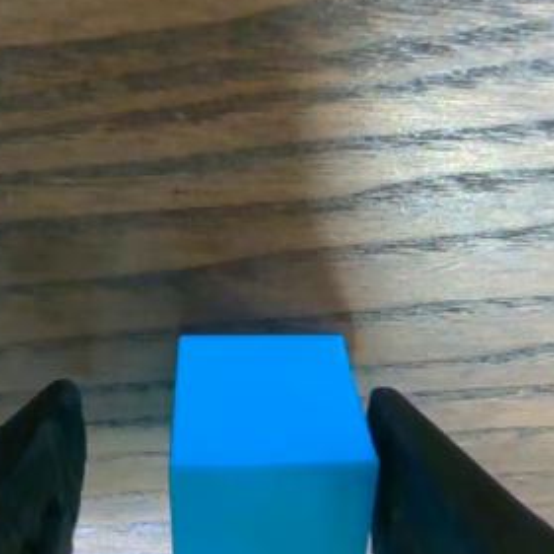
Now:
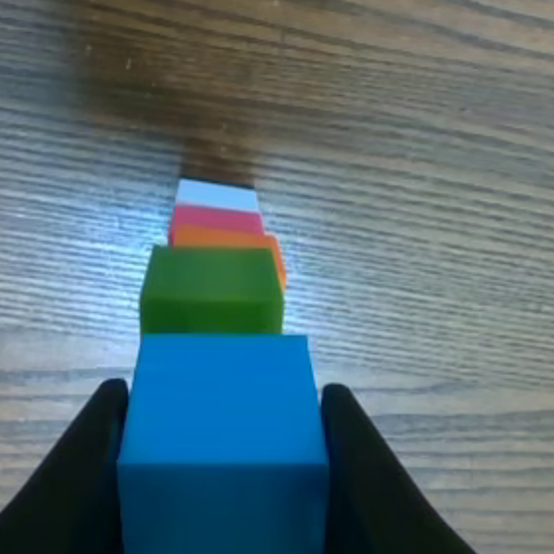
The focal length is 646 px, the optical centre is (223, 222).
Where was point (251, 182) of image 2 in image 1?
out of view
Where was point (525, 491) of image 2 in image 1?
[364, 257]
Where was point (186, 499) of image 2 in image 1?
moved
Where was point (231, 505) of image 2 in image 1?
moved
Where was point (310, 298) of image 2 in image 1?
out of view
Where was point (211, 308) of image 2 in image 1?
moved
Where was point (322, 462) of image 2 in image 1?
on the gripper
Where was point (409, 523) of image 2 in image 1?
on the gripper
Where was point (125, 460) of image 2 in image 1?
on the gripper
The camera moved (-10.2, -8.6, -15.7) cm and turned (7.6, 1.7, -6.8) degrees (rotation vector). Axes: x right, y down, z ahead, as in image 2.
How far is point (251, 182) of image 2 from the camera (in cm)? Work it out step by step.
Match in image 1: out of view, so can't triangulate
Estimated depth ≈ 21.4 cm
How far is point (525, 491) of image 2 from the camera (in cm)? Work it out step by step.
Match in image 1: (364, 257)
Lens distortion: small
Without the rotation = (364, 257) rotated by (-7.6, -1.7, 6.8) degrees = (336, 359)
Disparity in x = 336 - 525 = -189 px
Pixels from centre = 336 - 223 = 113 px
Depth = (focal length × move right - pixels from centre × move ahead) / disparity = (646 × (-10.2) - 113 × (-15.7)) / (-189) = (-6589.2 - (-1774.1)) / (-189) = -4815.1 / (-189) = 25.5 cm
